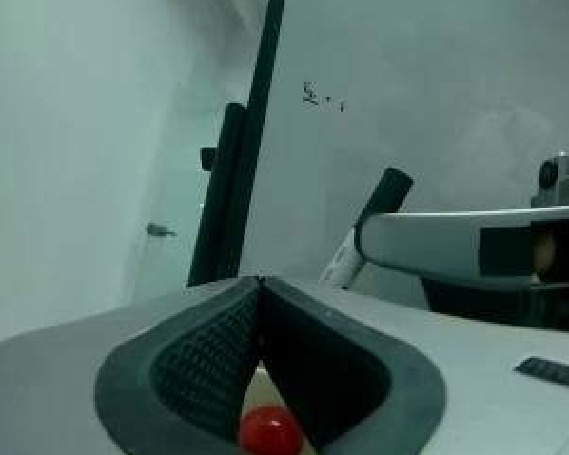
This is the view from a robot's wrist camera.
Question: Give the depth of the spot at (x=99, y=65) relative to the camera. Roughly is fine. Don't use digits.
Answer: One thousand two hundred fifty-four millimetres

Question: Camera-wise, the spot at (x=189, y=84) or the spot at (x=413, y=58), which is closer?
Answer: The spot at (x=413, y=58)

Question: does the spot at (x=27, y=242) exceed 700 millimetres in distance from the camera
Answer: Yes

